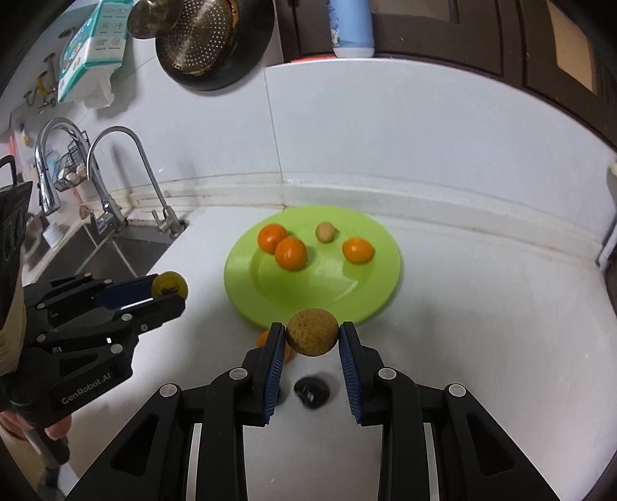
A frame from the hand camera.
Compared with the surface at (389,301), is the speckled yellow-brown fruit at (312,332) farther from the camera? -> no
Compared with the surface at (393,358), is the surface at (424,199) farther from the camera? -> yes
Compared with the surface at (198,138), is the surface at (498,340) farther from the camera? -> no
Compared with the surface at (323,164), is the surface at (113,298) farther from the camera? -> no
